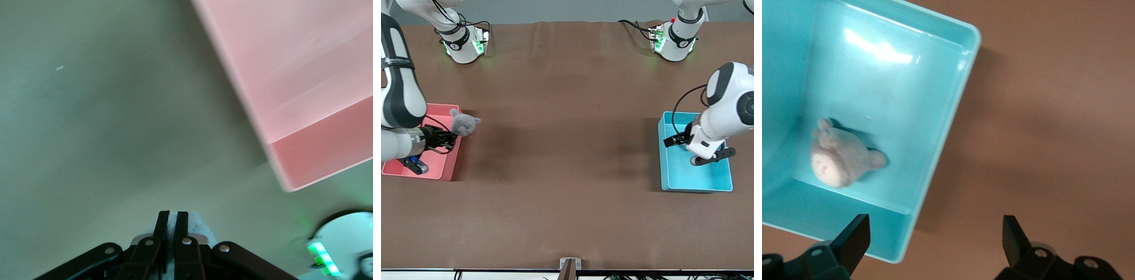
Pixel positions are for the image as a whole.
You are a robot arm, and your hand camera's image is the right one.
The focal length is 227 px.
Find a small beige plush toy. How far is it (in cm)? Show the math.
Location: (841, 159)
Edge pixels: (825, 184), (856, 136)
Apparent size = √((856 - 825)² + (184 - 136)²) = 57 px
Physical size ≈ 7.9 cm
Distance from the camera = focal length · physical size / apparent size = 227 · 7.9 / 57 = 31.5 cm
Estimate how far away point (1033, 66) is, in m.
0.330
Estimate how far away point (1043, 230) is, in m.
0.413
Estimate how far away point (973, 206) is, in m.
0.401
